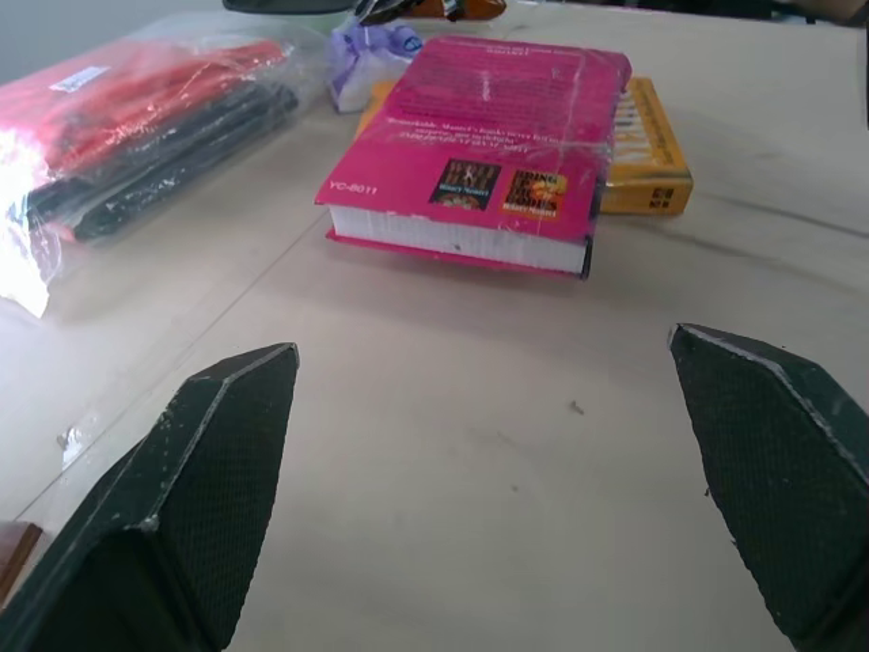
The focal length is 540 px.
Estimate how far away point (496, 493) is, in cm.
21.2
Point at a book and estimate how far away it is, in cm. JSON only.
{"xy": [478, 166], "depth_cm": 28.8}
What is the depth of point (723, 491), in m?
0.08
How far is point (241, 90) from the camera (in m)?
0.39
